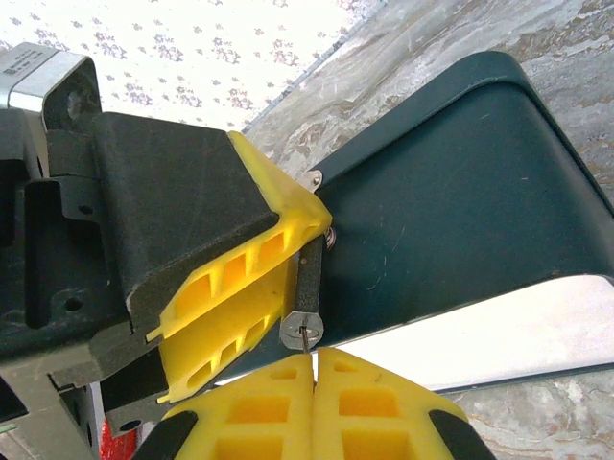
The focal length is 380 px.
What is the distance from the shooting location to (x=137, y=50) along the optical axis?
559 millimetres

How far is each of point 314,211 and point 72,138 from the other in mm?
66

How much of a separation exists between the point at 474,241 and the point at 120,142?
9.0 centimetres

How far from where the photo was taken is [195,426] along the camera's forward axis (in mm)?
60

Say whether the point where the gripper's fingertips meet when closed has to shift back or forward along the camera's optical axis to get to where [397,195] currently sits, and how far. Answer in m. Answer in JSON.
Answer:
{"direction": "forward", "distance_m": 0.024}

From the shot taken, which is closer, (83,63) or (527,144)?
(527,144)

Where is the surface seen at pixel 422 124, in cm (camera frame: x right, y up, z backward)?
(3.7, 3.4, -12.1)

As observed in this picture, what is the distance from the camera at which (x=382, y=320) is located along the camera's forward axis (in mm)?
103

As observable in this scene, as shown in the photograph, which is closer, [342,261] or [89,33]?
[342,261]

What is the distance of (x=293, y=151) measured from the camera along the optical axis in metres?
0.474

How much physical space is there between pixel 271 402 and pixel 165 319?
0.028 meters

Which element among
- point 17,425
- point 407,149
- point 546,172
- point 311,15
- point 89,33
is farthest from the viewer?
point 89,33

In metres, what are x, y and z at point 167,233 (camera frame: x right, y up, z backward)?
(-0.028, -0.001, -0.074)

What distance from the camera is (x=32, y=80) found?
11.9 centimetres

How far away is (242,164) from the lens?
0.097m

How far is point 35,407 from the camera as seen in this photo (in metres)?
0.070

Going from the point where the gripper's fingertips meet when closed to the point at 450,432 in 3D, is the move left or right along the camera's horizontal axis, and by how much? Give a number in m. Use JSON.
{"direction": "right", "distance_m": 0.021}

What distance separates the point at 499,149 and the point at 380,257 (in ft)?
0.144

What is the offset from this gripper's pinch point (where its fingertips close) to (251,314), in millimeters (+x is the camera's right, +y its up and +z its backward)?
(-20, 7, -31)

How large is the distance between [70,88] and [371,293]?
0.124 meters

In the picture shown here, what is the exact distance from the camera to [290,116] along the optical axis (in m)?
0.525

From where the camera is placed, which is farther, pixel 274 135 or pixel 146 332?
pixel 274 135

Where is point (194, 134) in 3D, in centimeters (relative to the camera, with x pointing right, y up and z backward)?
(-3.1, 2.6, -10.0)

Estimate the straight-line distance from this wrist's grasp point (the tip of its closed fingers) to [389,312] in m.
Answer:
0.026

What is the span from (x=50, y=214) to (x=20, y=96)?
5.9 centimetres

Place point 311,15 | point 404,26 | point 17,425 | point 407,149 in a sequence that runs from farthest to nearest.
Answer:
point 311,15
point 404,26
point 407,149
point 17,425

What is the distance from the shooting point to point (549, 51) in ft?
0.817
